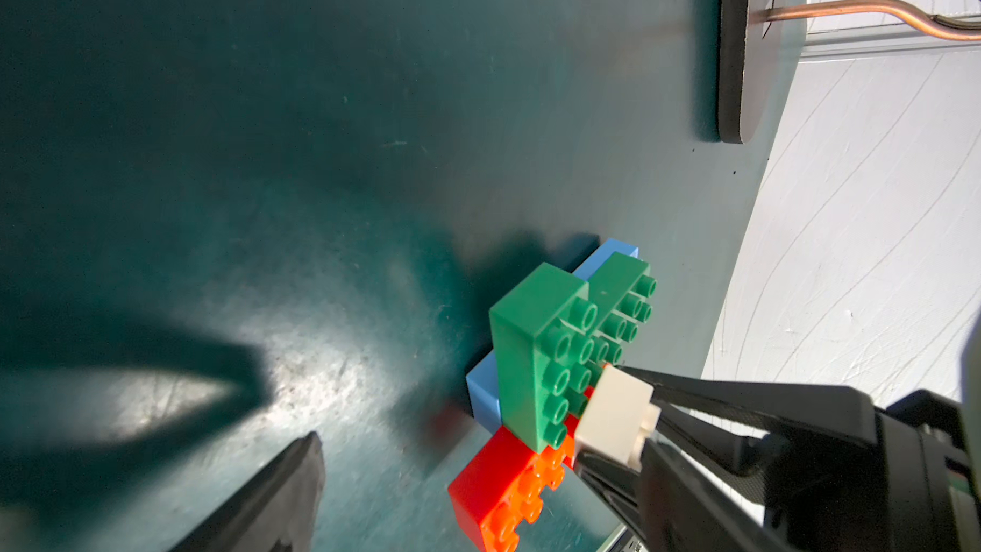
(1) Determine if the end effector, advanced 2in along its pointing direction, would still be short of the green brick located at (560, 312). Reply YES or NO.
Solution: NO
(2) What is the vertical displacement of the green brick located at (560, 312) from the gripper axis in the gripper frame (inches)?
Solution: 0.9in up
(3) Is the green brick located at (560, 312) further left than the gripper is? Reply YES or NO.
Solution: NO
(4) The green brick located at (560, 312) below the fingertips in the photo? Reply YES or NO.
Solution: NO
